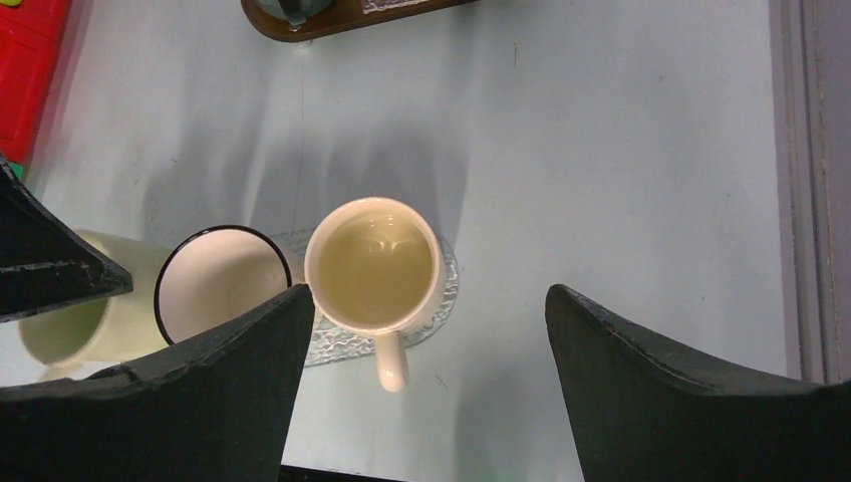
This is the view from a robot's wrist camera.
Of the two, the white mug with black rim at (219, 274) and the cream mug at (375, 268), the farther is the cream mug.
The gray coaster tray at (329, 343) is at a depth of 35.7 centimetres.
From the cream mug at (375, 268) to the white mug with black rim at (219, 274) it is 11.8 centimetres.
